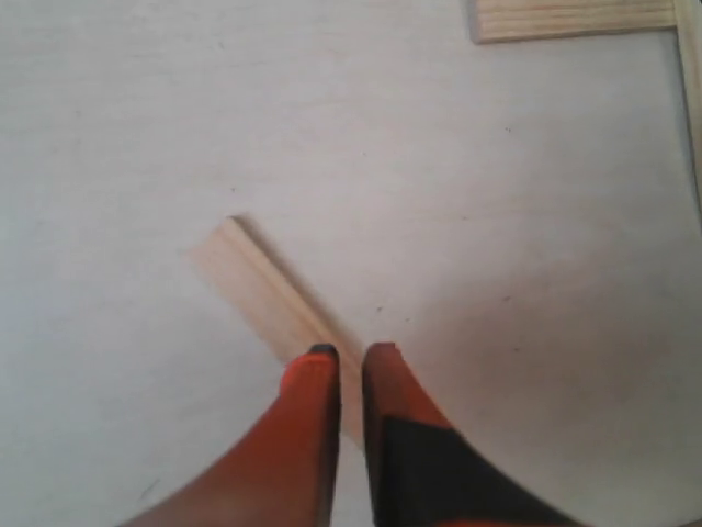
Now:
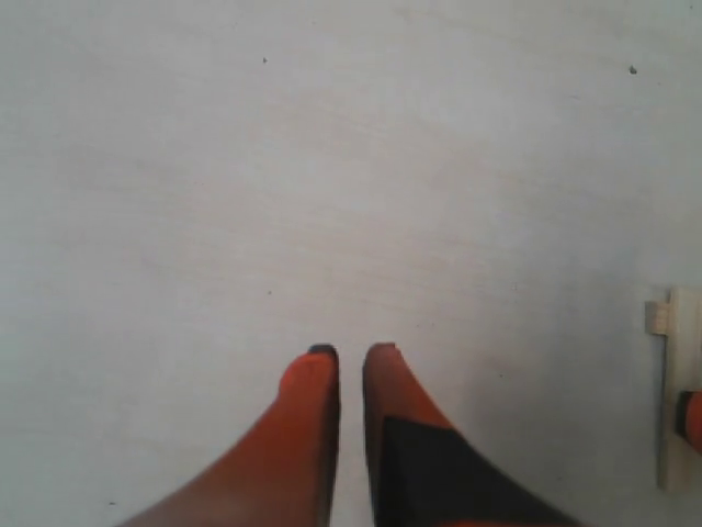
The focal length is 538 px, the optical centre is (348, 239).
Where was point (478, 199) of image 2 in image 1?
out of view
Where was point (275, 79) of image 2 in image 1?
out of view
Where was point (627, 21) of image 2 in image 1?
out of view
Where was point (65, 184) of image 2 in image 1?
out of view
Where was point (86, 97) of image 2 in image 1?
out of view
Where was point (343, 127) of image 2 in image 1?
out of view
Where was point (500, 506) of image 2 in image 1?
on the gripper
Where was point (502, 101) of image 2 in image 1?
out of view
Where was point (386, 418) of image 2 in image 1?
on the gripper
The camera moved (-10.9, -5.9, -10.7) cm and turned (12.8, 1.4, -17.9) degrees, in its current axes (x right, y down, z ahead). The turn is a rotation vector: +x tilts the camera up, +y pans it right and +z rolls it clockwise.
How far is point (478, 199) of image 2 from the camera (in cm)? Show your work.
Same point in image 1: out of view, so can't triangulate
Depth ≈ 28.9 cm
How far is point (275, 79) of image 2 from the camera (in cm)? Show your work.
Same point in image 1: out of view, so can't triangulate
Depth ≈ 25.9 cm
